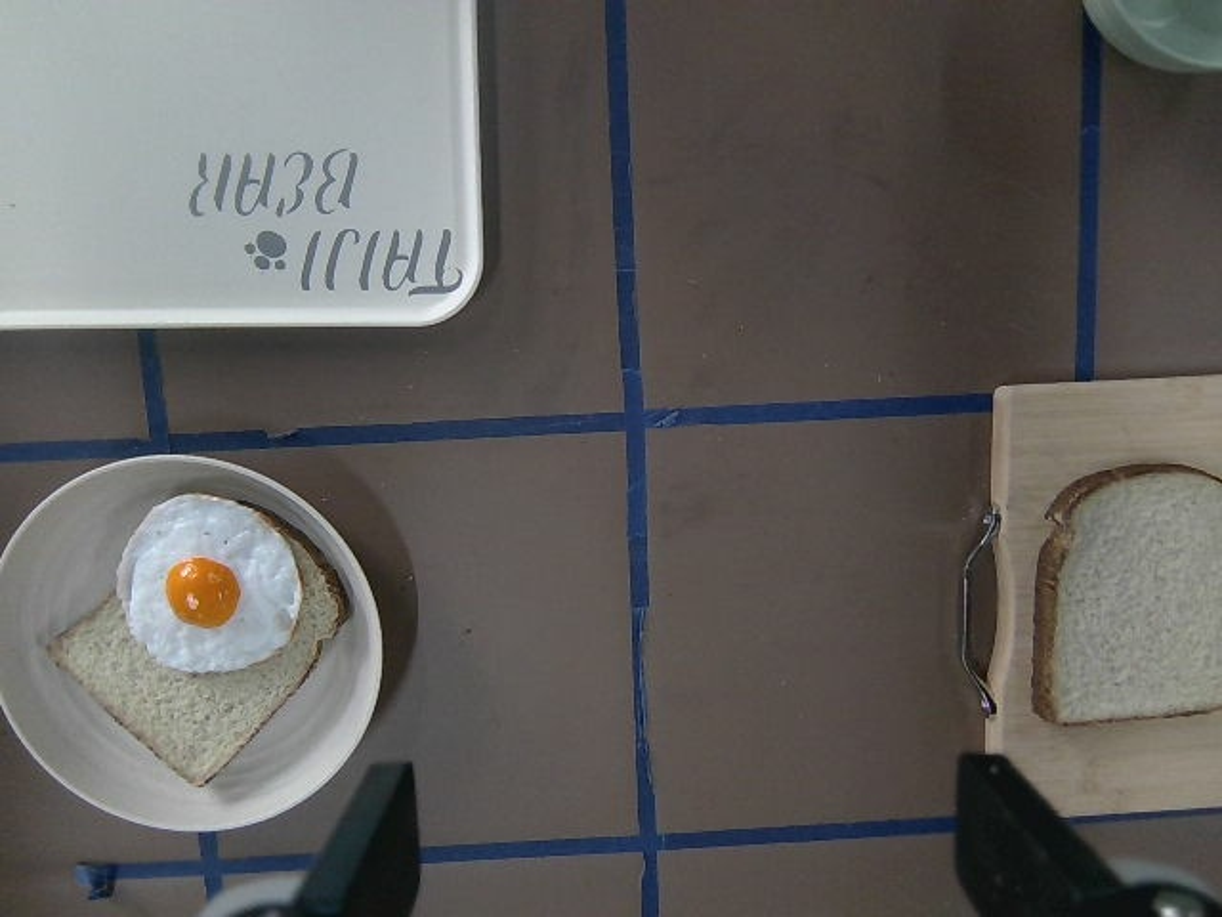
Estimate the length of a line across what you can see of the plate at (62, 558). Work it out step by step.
True size ≈ 20.0 cm
Opposite edges: (190, 457), (190, 830)
Apparent size = 830 − 457 = 373 px
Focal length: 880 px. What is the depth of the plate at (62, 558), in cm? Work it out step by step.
Distance from the camera = focal length × true size / apparent size = 880 × 20.0 / 373 = 47.2 cm
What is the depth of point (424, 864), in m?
0.497
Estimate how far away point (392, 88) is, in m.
0.433
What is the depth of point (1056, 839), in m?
0.117
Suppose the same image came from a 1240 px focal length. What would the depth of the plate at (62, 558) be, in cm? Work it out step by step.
Distance from the camera = focal length × true size / apparent size = 1240 × 20.0 / 373 = 66.5 cm
